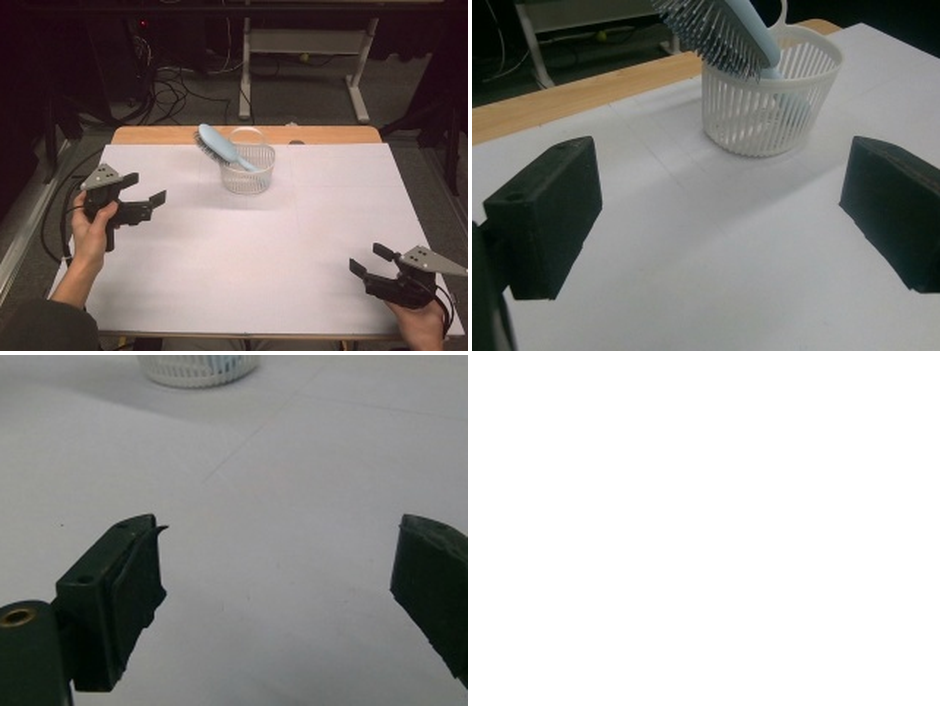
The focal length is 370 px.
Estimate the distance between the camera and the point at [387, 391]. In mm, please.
roughly 299mm
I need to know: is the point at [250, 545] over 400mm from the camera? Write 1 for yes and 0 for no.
0
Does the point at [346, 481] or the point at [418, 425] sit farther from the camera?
the point at [418, 425]
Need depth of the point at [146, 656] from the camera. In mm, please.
roughly 157mm
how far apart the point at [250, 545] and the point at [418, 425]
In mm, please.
roughly 161mm
